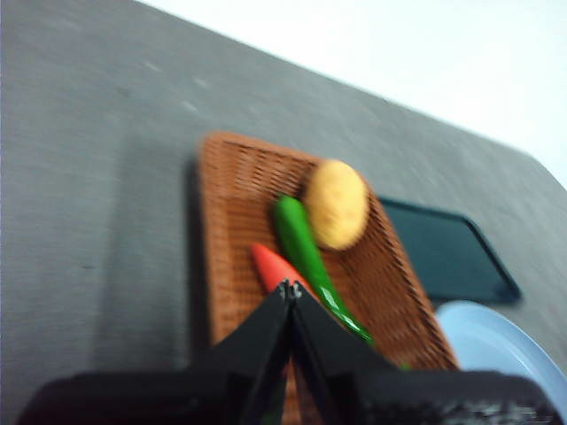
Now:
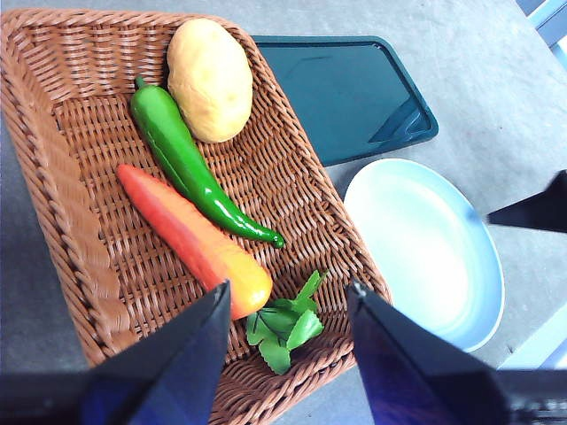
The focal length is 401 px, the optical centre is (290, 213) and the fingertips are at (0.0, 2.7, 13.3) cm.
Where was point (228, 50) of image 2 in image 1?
[354, 183]
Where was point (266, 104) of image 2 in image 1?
[376, 231]
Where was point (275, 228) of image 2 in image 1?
[366, 332]
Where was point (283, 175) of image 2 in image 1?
[383, 287]
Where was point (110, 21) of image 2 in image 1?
[273, 150]
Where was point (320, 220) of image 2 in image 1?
[413, 328]
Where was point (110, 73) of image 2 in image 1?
[260, 185]
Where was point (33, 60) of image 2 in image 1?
[213, 162]
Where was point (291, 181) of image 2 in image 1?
[389, 292]
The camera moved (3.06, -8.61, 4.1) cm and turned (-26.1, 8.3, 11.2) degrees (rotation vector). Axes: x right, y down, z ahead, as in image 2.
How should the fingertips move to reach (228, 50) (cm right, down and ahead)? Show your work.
Same point in image 1: (354, 183)
Lens distortion: small
Without the rotation = (354, 183) rotated by (26.1, -8.3, -11.2) degrees = (272, -28)
Disparity in y = -28 - 50 = -78 px
Pixels from centre = -28 - 213 = -241 px
Depth = (focal length × move down - pixels from centre × move ahead) / disparity = (401 × (-8.61) - (-241) × 4.1) / (-78) = (-3452.61 - (-988.1)) / (-78) = -2464.51 / (-78) = 31.6 cm
Right of the camera = (x - centre x) × depth / focal length = (228 - 290) × 31.6 / 401 = -4.9 cm
Down from the camera = (y - centre y) × depth / focal length = (50 - 213) × 31.6 / 401 = -12.8 cm
Offset = (right, down, depth) - fingertips = (-4.9, -12.8, 31.6) - (0.0, 2.7, 13.3) = (-4.9, -15.5, 18.3) cm
Between the fingers? no
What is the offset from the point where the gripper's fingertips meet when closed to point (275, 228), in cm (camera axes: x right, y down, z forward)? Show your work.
Same point in image 1: (366, 332)
Lens distortion: small
Without the rotation = (366, 332) rotated by (26.1, -8.3, -11.2) degrees = (308, 135)
Disparity in y = 135 - 228 = -93 px
Pixels from centre = 135 - 213 = -78 px
Depth = (focal length × move down - pixels from centre × move ahead) / disparity = (401 × (-8.61) - (-78) × 4.1) / (-93) = (-3452.61 - (-319.8)) / (-93) = -3132.81 / (-93) = 33.7 cm
Right of the camera = (x - centre x) × depth / focal length = (275 - 290) × 33.7 / 401 = -1.3 cm
Down from the camera = (y - centre y) × depth / focal length = (228 - 213) × 33.7 / 401 = 1.3 cm
Offset = (right, down, depth) - fingertips = (-1.3, 1.3, 33.7) - (0.0, 2.7, 13.3) = (-1.3, -1.4, 20.4) cm
Between the fingers? no
